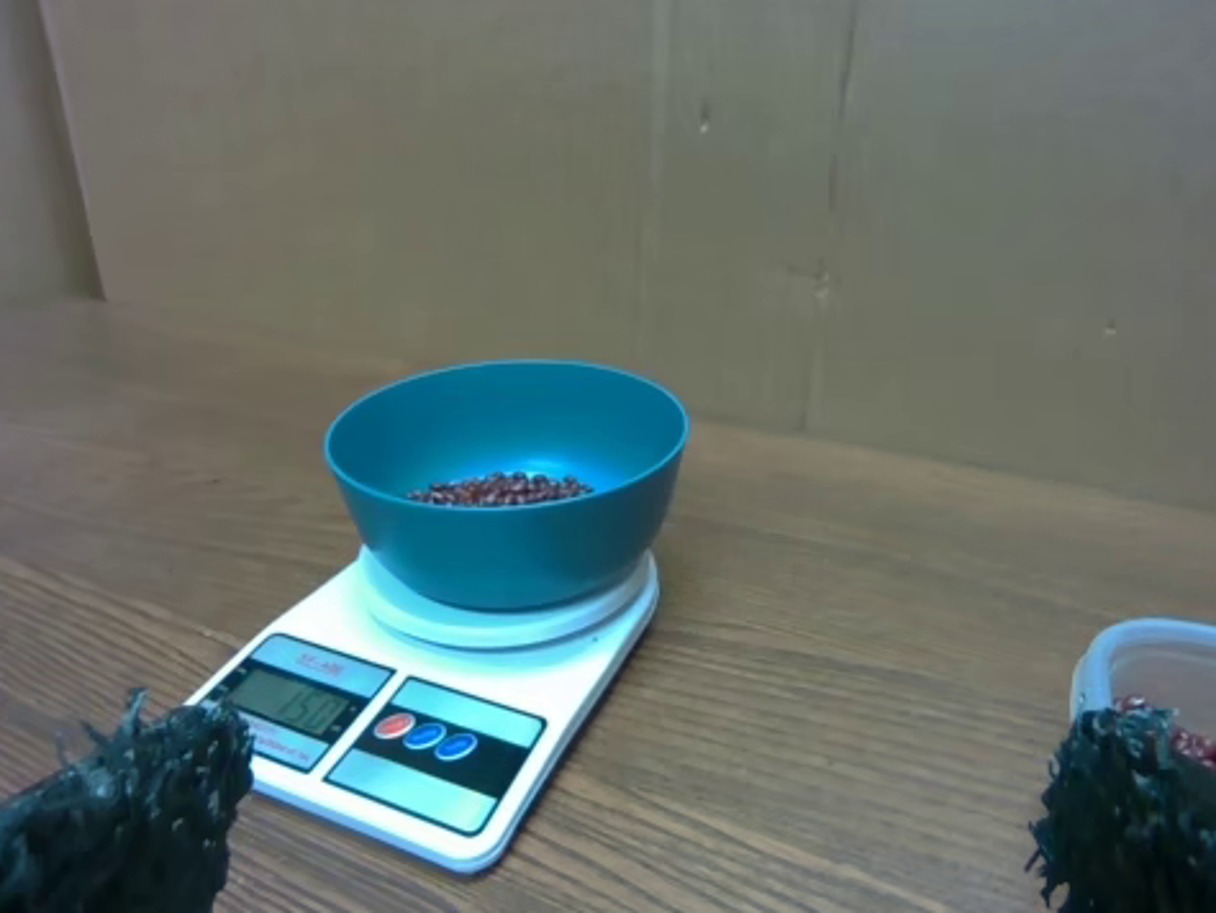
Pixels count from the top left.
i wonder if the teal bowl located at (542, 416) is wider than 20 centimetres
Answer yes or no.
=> No
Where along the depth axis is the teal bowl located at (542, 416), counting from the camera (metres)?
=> 0.47 metres or so.
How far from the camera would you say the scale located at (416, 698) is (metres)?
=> Somewhere near 0.34 metres.
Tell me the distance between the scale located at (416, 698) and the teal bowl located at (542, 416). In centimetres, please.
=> Somewhere around 18 centimetres.
